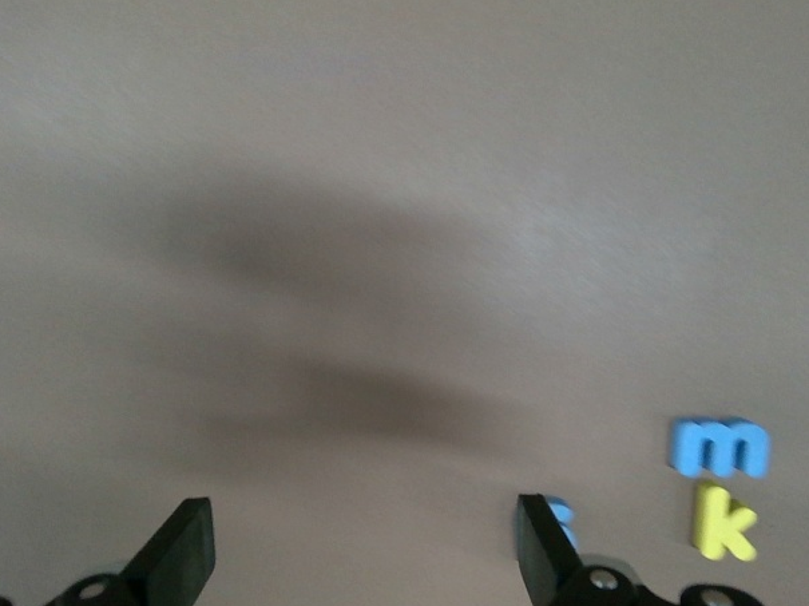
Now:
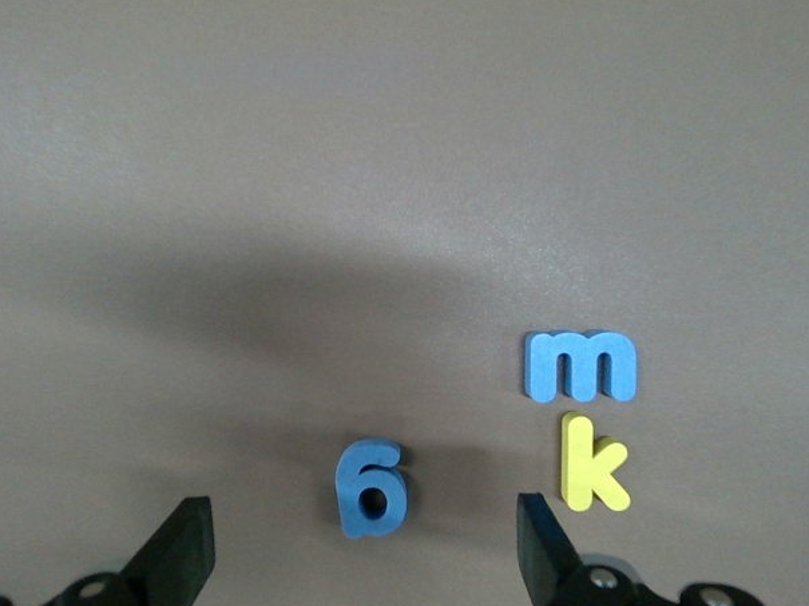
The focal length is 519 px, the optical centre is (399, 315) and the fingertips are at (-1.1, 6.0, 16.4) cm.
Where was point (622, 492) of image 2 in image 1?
[750, 547]
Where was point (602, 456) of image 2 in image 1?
[734, 518]
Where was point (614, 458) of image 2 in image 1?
[745, 520]
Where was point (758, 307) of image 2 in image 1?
out of view
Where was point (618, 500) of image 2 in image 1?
[746, 553]
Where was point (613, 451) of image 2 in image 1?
[744, 515]
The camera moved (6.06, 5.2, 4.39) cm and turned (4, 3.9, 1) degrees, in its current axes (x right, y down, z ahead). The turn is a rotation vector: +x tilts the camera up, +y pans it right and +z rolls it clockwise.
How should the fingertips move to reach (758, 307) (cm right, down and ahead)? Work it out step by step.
Same point in image 1: out of view, so can't triangulate
Depth ~ 17.9 cm
Right of the camera = (x - centre x) * depth / focal length = (758 - 399) * 17.9 / 519 = 12.4 cm
Down from the camera = (y - centre y) * depth / focal length = (307 - 315) * 17.9 / 519 = -0.3 cm
From the fingertips = (right, down, depth) - fingertips = (12.4, -0.3, 17.9) - (-1.1, 6.0, 16.4) = (13.5, -6.3, 1.5) cm
Between the fingers? no
